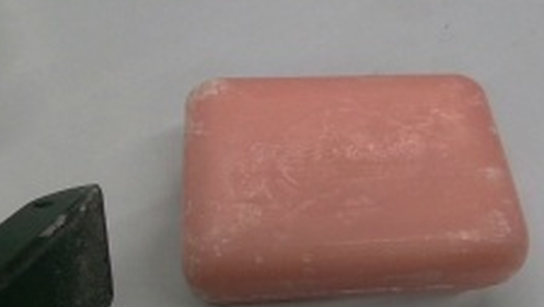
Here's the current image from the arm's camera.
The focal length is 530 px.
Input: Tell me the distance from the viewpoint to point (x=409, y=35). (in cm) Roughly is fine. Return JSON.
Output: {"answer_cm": 18}
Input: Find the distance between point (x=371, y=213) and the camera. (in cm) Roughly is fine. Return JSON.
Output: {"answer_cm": 11}
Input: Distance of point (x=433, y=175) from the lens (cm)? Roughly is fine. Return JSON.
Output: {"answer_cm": 12}
